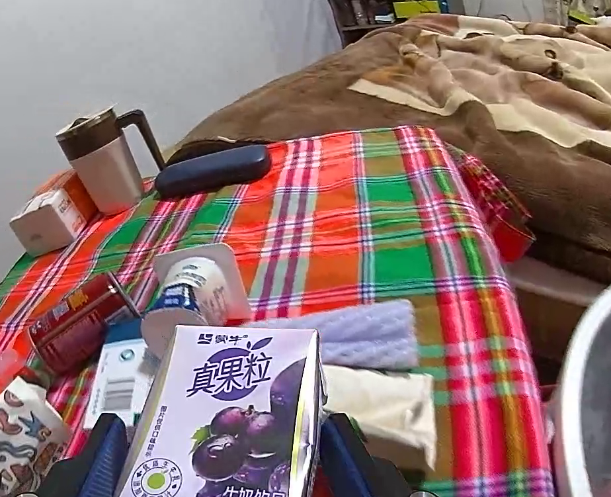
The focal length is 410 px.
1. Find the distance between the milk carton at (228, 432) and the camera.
10 centimeters
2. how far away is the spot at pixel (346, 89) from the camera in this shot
71 centimeters
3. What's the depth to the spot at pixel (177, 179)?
48 centimeters
